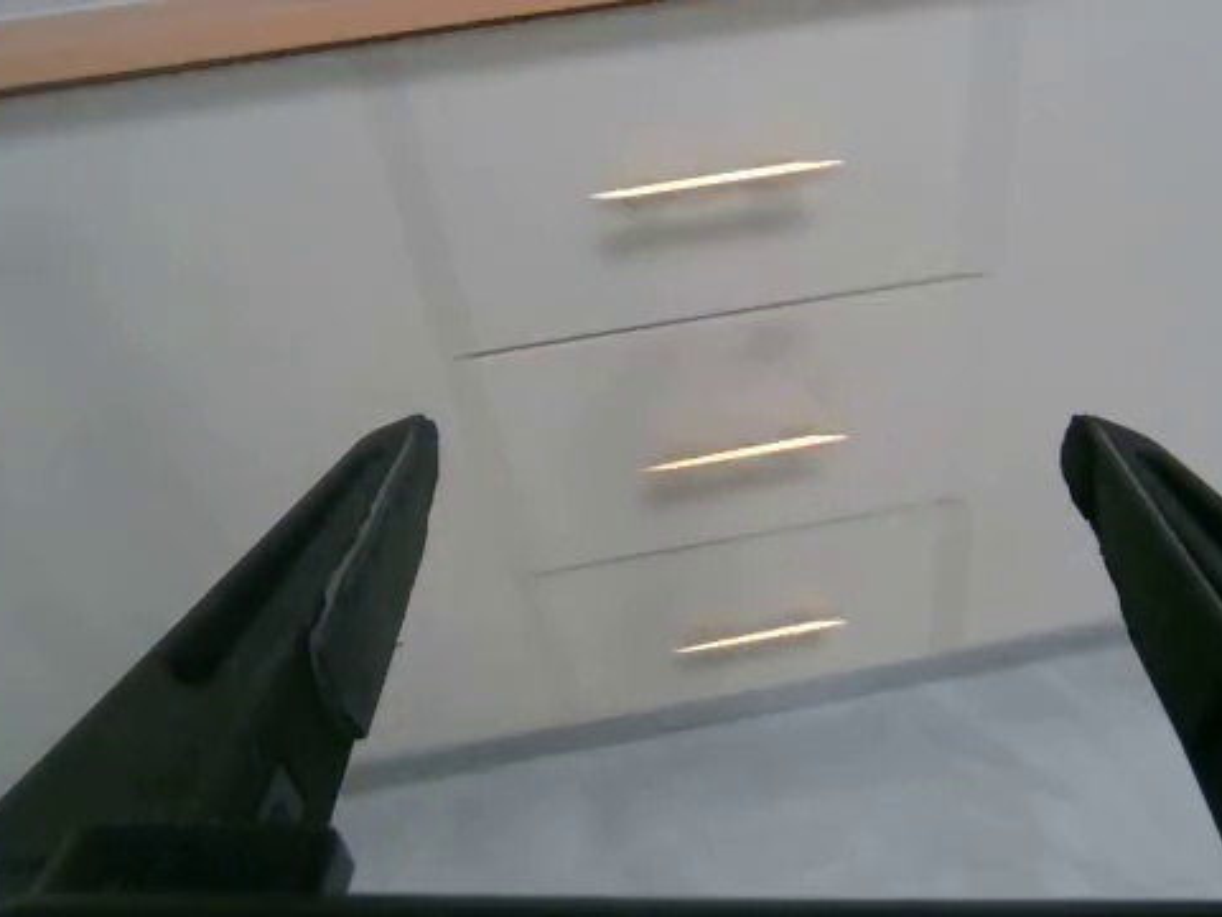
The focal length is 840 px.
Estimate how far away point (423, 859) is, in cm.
89.3
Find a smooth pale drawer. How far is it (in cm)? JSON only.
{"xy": [571, 110], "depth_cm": 55.3}
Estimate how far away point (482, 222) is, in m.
0.58
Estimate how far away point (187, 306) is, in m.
0.58
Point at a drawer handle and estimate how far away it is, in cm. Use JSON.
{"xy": [803, 166], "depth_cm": 59.9}
